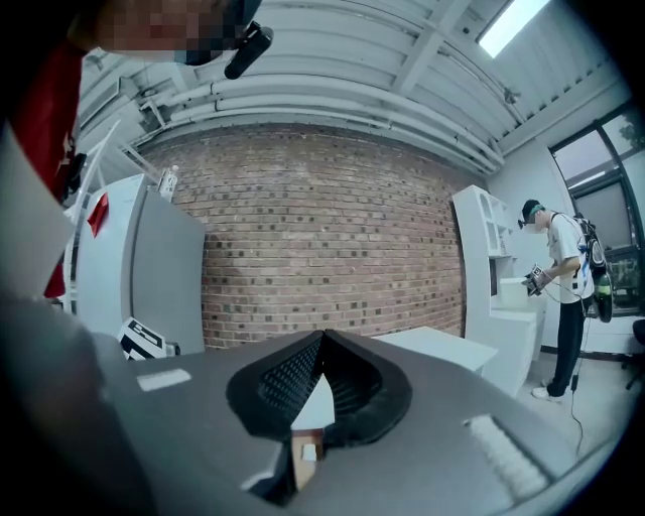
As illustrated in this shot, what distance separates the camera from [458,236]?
1.196 meters

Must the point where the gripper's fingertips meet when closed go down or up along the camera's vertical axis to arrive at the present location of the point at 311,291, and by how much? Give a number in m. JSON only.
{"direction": "down", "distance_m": 0.170}

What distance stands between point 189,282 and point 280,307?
542 millimetres

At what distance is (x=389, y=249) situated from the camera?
3.459ft

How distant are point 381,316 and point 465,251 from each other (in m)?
0.989

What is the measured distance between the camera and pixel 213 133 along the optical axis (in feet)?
3.270

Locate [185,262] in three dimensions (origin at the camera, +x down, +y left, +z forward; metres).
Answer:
(0.034, 0.720, 0.631)

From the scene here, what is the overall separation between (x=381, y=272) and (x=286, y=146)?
122.8 cm

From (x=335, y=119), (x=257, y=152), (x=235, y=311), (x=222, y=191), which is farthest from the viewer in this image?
(x=335, y=119)

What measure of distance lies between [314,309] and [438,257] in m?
1.105

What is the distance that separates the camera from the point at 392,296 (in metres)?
1.006

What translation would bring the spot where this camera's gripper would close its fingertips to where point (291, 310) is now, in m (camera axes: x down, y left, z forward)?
(0.286, 0.193, 0.790)

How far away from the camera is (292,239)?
962mm

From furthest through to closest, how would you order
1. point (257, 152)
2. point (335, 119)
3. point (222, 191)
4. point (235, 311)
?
point (335, 119)
point (257, 152)
point (222, 191)
point (235, 311)

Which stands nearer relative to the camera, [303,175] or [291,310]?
[291,310]

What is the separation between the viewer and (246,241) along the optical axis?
91.4cm

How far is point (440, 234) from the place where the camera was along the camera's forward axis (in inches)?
45.64

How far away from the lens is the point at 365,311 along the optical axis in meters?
0.961

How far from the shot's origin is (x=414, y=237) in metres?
1.106

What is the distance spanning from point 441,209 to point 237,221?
5.715 ft

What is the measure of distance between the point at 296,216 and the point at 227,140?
99.3 centimetres

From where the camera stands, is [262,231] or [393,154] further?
[393,154]

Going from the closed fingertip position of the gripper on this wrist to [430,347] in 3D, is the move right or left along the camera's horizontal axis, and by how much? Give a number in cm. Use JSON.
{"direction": "right", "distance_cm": 59.5}

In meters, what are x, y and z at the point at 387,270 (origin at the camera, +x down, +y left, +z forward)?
(0.103, -0.448, 1.028)

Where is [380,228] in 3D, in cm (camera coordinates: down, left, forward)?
(-20.4, -41.3, 106.8)

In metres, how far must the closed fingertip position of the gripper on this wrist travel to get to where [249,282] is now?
0.906
